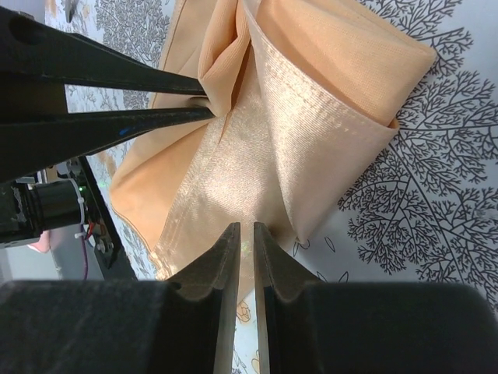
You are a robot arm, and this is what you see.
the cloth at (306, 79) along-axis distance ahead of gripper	0.8cm.
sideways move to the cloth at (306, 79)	Right by 2.0cm.
